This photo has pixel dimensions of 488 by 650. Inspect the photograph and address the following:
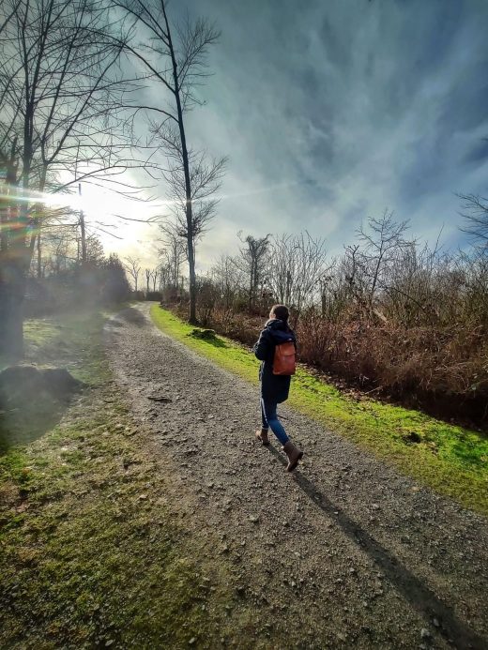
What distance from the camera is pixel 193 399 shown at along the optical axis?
219 inches

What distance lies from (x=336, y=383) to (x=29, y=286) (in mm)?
20258

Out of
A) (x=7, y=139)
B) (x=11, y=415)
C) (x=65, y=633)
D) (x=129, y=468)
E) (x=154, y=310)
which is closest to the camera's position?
(x=65, y=633)

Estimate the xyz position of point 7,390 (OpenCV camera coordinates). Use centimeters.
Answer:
(-398, 111, 443)

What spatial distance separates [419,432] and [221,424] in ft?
11.6

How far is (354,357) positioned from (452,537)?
489 cm

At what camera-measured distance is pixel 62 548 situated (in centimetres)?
223

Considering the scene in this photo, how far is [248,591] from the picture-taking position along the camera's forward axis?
204cm

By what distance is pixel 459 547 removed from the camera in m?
2.55

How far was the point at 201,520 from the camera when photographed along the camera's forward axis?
8.64 ft

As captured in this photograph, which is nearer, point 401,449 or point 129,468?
point 129,468

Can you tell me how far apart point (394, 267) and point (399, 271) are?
700 mm

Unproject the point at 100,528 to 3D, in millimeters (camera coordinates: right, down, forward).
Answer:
(-1328, 1890, 2441)

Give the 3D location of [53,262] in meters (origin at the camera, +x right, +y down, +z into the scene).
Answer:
(-18.89, -6.25, 26.16)

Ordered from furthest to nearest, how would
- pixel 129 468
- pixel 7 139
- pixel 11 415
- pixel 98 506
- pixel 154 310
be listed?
1. pixel 154 310
2. pixel 7 139
3. pixel 11 415
4. pixel 129 468
5. pixel 98 506

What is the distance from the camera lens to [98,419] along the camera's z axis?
4.33 m

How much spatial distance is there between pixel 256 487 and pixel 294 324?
744 cm

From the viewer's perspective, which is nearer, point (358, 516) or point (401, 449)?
point (358, 516)

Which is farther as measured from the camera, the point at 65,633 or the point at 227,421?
the point at 227,421

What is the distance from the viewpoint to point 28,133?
205 inches

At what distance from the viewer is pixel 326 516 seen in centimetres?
280

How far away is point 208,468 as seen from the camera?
11.3 ft

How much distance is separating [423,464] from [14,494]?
5.14 metres
